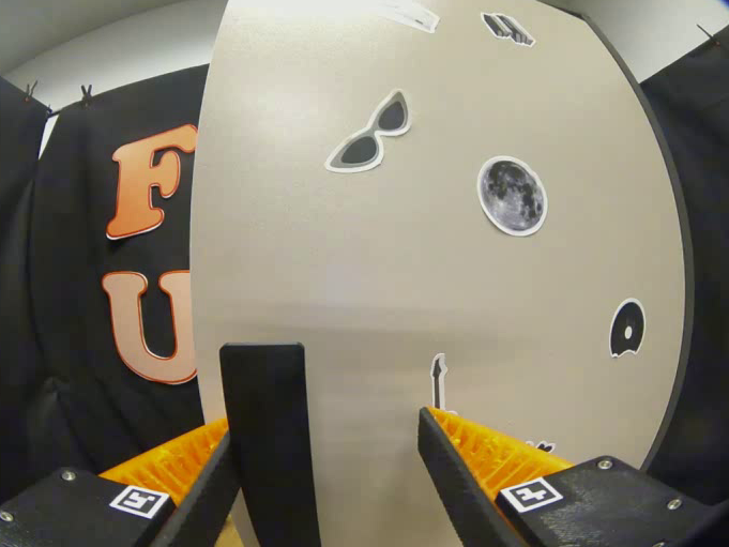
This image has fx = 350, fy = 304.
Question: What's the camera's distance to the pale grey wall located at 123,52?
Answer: 79.6cm.

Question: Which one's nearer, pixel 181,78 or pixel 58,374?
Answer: Pixel 58,374.

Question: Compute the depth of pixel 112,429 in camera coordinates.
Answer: 66.8cm.

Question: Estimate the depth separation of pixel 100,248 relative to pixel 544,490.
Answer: 63.0cm.

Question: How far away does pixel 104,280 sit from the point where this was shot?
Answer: 69.3cm.

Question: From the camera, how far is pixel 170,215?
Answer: 70.7cm.

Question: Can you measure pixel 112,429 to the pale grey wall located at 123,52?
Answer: 144.3cm.

